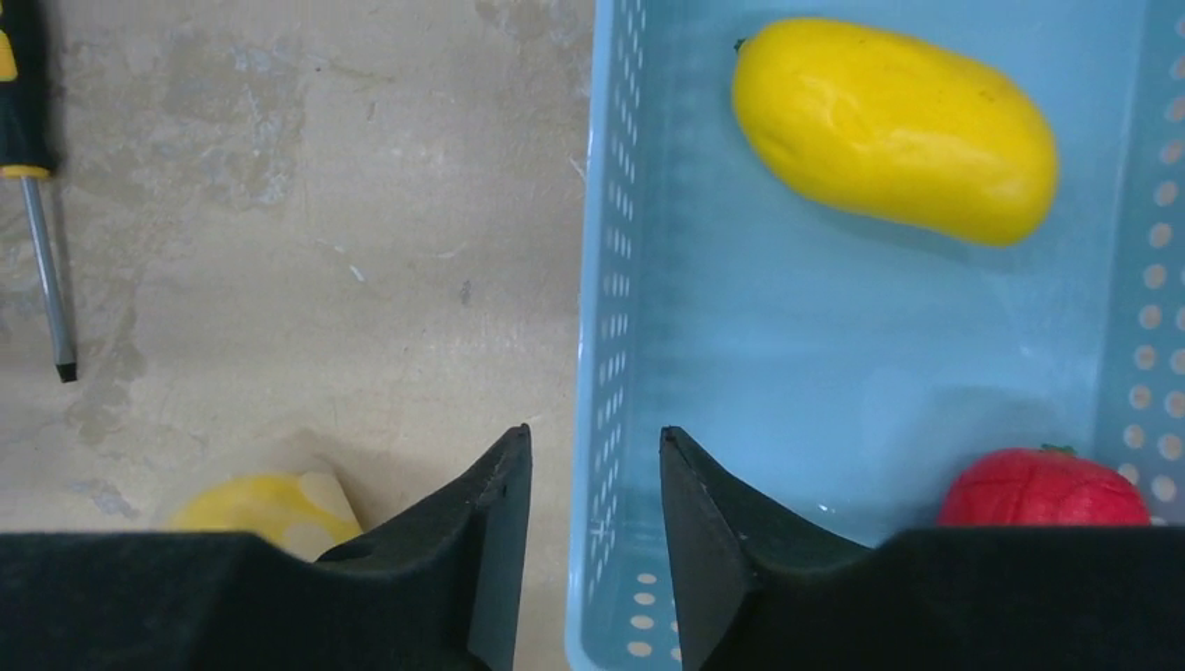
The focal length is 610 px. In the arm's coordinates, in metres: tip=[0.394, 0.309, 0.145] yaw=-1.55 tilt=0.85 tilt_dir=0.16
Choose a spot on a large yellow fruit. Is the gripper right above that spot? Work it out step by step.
Large yellow fruit: pixel (886, 125)
Where the gripper would land: (638, 411)
Offset right in the picture ≈ 0.087 m
Offset up in the picture ≈ 0.099 m
Picture right, in the arm's axes = (cos(yaw), sin(yaw)) = (cos(-1.55), sin(-1.55)) = (0.021, -1.000)
Picture up, in the arm's axes = (-sin(yaw), cos(yaw)) = (1.000, 0.021)
Move = offset right * picture right + offset up * picture up = 0.087 * (0.021, -1.000) + 0.099 * (1.000, 0.021) = (0.101, -0.085) m
Target = tip + move = (0.394, 0.309) + (0.101, -0.085) = (0.495, 0.224) m
Length of the move = sqrt(0.101^2 + (-0.085)^2) = 0.132 m
Lined up (within 0.02 m)? 0.132 >= 0.02, so no
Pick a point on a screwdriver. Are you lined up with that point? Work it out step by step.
Screwdriver: pixel (31, 55)
Where the gripper would land: (638, 411)
Offset right in the picture ≈ -0.283 m
Offset up in the picture ≈ 0.164 m
Picture right, in the arm's axes = (cos(yaw), sin(yaw)) = (cos(-1.55), sin(-1.55)) = (0.021, -1.000)
Picture up, in the arm's axes = (-sin(yaw), cos(yaw)) = (1.000, 0.021)
Move = offset right * picture right + offset up * picture up = -0.283 * (0.021, -1.000) + 0.164 * (1.000, 0.021) = (0.158, 0.286) m
Target = tip + move = (0.394, 0.309) + (0.158, 0.286) = (0.552, 0.595) m
Length of the move = sqrt(0.158^2 + 0.286^2) = 0.327 m
Lined up (within 0.02 m)? 0.327 >= 0.02, so no
